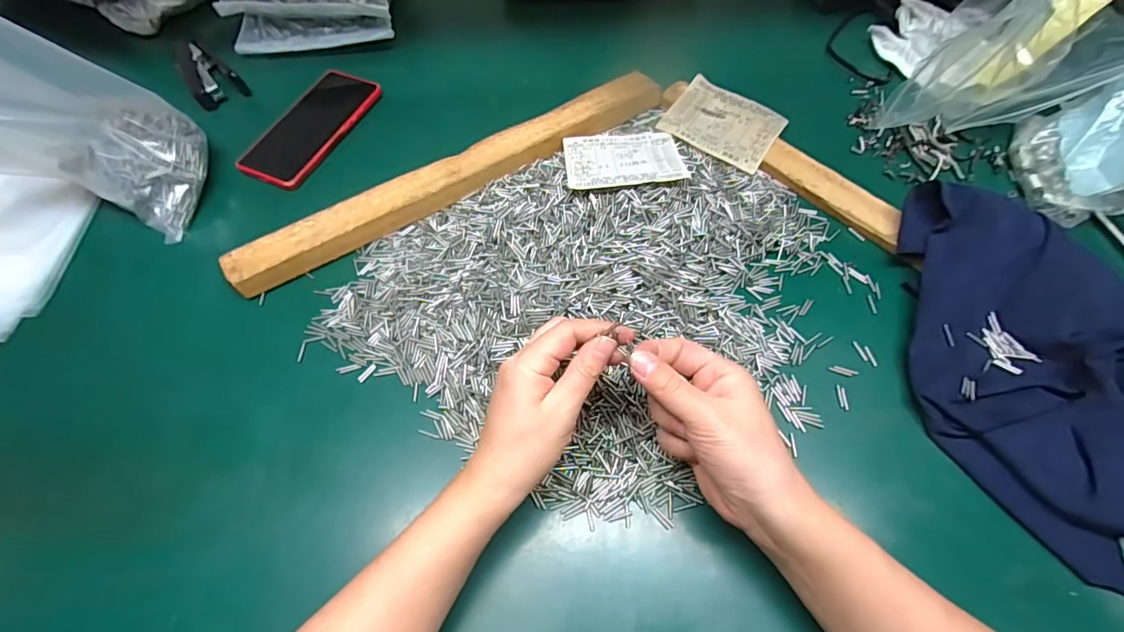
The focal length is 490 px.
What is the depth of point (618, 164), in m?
0.469
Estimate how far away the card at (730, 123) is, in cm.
50.6
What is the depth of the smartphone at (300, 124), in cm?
54.2
